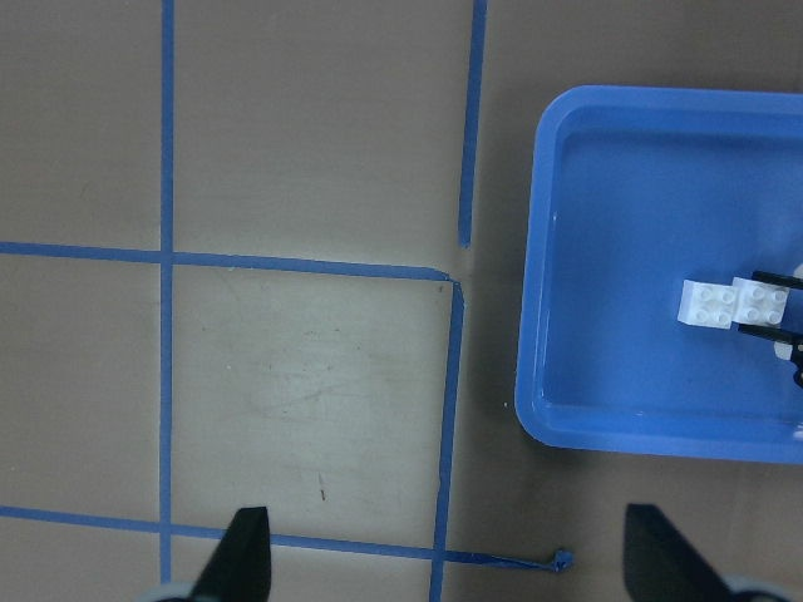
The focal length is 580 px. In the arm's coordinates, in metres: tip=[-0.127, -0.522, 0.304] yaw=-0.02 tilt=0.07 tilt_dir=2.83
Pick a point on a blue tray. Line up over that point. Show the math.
Blue tray: pixel (665, 187)
Going straight down, the gripper lands at: (447, 337)
Error right in the image ≈ 0.167 m
Error up in the image ≈ 0.114 m
Image right, in the arm's axes = (cos(yaw), sin(yaw)) = (cos(-0.02), sin(-0.02)) = (1.000, -0.020)
Image up, in the arm's axes = (-sin(yaw), cos(yaw)) = (0.020, 1.000)
Move = error right × image right + error up × image up = 0.167 × (1.000, -0.020) + 0.114 × (0.020, 1.000) = (0.169, 0.111) m
New position = tip + move = (-0.127, -0.522) + (0.169, 0.111) = (0.042, -0.411) m
Distance to move = √(0.169² + 0.111²) = 0.202 m
Lined up before the move (within 0.02 m)? 0.202 ≥ 0.02, so no
